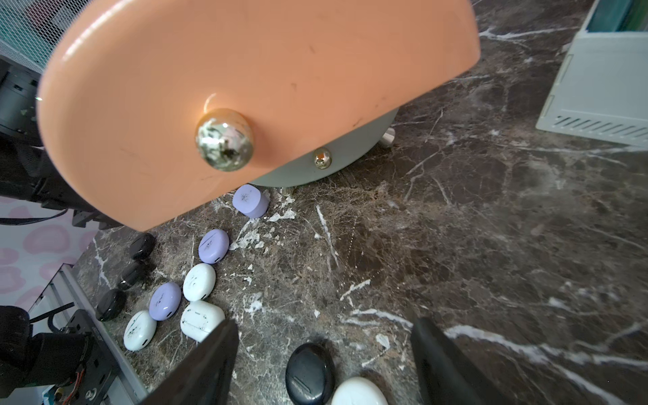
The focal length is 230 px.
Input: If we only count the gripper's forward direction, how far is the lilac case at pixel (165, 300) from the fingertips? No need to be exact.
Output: 7 in
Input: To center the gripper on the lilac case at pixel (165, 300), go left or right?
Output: left
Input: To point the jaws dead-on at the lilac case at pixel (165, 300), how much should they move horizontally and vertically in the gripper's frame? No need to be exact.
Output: left: 9 in; down: 7 in
